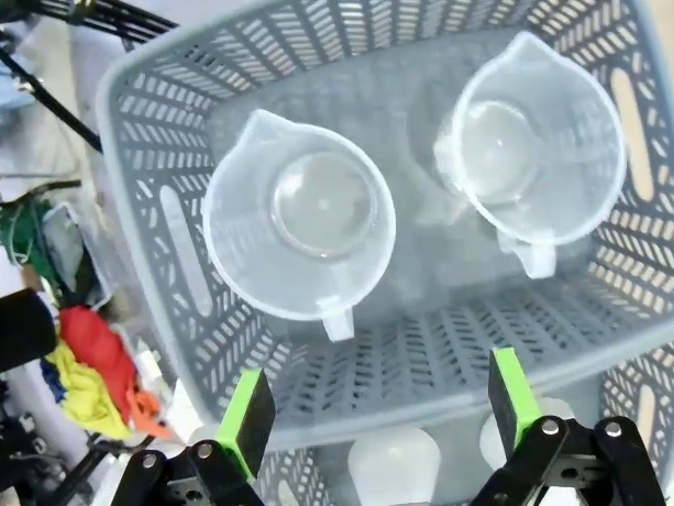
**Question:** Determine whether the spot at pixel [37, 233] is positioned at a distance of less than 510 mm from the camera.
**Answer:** No

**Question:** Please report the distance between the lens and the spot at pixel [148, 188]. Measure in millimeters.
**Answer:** 209 mm

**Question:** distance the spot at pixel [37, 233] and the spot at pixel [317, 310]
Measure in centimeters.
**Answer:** 142.4 cm

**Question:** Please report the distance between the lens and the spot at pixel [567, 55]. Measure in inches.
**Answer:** 9.1 in

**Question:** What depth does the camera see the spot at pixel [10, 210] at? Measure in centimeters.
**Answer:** 111.4 cm

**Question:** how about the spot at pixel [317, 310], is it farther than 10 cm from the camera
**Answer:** Yes

